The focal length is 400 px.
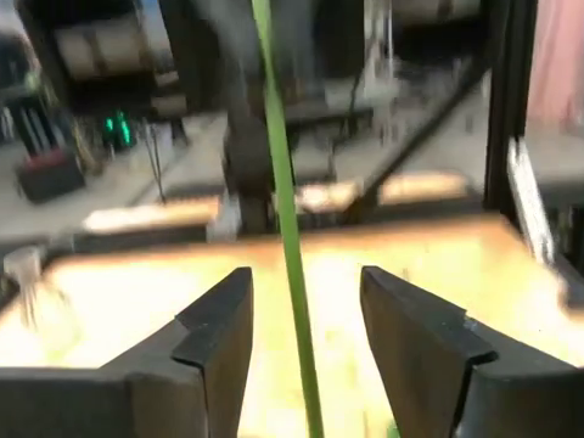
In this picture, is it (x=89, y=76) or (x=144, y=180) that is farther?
(x=144, y=180)

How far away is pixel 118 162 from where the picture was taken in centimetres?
440.7

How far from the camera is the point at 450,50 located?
174 mm

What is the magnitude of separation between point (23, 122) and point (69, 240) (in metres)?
3.836

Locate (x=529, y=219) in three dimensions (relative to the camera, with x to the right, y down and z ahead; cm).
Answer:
(30.2, 0.1, 51.7)

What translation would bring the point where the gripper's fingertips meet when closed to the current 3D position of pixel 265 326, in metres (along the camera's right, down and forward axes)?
(-0.034, 0.103, 0.337)

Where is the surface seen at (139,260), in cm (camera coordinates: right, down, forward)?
(-24.9, 6.8, 62.5)

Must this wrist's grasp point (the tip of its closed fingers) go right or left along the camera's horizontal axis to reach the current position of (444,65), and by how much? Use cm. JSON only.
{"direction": "right", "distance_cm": 6.1}

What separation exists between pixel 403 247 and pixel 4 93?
4263mm

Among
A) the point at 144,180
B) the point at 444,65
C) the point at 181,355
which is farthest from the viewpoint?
the point at 144,180

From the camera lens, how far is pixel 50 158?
347.6 centimetres

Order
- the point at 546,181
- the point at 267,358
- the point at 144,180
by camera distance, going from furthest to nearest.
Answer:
the point at 144,180
the point at 546,181
the point at 267,358

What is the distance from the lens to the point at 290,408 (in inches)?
13.67

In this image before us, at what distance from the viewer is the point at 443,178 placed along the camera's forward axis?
734mm

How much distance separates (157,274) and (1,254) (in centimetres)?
291.7

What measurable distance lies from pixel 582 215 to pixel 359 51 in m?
0.580

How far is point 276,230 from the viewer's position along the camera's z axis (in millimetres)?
635

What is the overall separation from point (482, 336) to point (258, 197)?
554 millimetres

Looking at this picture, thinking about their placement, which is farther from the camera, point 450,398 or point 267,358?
point 267,358

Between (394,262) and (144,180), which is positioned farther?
(144,180)

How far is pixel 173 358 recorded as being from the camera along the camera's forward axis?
59mm

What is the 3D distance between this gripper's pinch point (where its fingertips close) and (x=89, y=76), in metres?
0.135

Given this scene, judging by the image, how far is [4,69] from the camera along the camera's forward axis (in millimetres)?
3442

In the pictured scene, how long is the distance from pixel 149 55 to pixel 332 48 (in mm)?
76

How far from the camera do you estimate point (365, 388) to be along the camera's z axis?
35.7 cm

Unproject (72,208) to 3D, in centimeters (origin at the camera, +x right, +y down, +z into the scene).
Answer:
(-194.3, -9.2, 336.2)

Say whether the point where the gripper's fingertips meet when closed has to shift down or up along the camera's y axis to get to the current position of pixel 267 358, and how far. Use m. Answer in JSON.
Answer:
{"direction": "down", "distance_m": 0.124}
